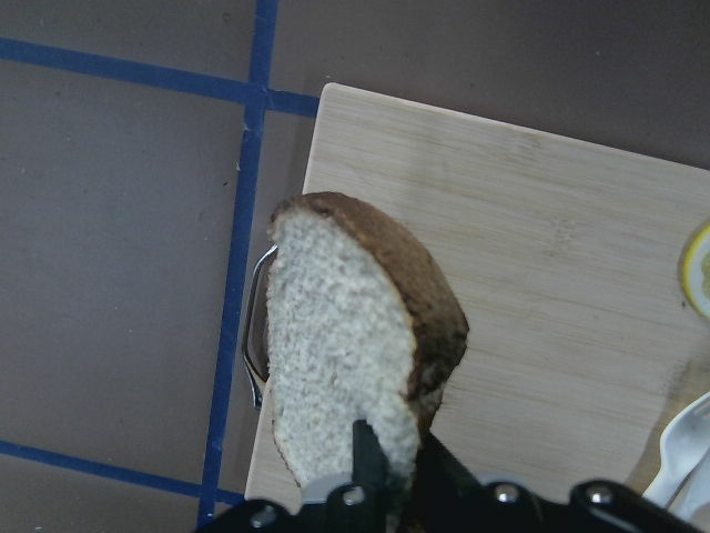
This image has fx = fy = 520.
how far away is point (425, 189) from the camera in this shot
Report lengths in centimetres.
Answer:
Close to 24.4 centimetres.
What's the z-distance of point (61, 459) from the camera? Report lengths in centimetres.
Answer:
Roughly 32.5 centimetres from the viewpoint.
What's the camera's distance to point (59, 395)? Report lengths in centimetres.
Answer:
Looks like 31.2 centimetres.
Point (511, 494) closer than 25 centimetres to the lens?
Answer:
Yes.
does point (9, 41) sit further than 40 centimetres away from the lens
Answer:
No.
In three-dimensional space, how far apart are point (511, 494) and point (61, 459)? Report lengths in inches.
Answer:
Approximately 12.5 inches.
